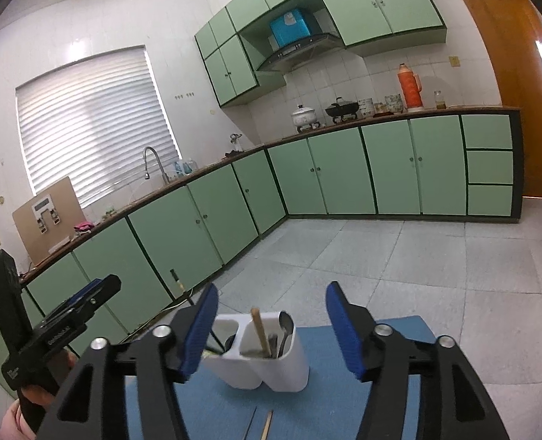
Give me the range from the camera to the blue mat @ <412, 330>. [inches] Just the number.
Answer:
12.0
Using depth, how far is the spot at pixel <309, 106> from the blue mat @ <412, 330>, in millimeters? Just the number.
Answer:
2295
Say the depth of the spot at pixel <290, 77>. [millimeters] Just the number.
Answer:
2105
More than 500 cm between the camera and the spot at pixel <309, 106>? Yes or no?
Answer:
No
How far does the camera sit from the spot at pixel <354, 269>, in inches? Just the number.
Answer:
50.1
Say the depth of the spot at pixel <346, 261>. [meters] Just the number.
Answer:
1.371
